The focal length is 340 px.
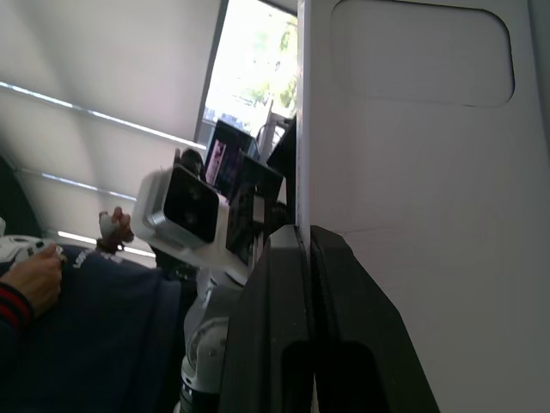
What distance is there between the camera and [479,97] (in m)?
0.132

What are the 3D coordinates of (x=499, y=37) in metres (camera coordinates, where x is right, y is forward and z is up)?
(0.096, 0.140, 0.071)

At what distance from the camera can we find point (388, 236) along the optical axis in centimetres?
11.4

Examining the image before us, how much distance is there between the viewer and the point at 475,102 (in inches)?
5.16

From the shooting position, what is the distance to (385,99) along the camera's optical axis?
125 mm

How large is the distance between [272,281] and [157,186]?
5.89 inches

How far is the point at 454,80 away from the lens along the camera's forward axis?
13.1 cm

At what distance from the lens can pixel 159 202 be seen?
19.3cm

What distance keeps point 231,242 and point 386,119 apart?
0.431 ft

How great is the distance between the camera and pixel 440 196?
0.119 m

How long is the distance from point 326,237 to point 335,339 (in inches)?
1.15

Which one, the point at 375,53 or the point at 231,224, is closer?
the point at 375,53

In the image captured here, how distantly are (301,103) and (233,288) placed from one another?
19.4 cm

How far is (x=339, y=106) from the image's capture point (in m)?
0.123

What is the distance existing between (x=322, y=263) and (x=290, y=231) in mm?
17

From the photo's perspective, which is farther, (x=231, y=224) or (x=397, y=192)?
(x=231, y=224)

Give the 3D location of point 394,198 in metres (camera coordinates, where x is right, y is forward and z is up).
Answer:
(0.043, 0.116, 0.003)

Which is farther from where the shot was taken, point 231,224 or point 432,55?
point 231,224

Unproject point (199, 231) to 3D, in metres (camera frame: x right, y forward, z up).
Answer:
(-0.043, 0.206, -0.016)

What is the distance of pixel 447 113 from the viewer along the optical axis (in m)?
0.127

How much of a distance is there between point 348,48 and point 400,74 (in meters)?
0.022
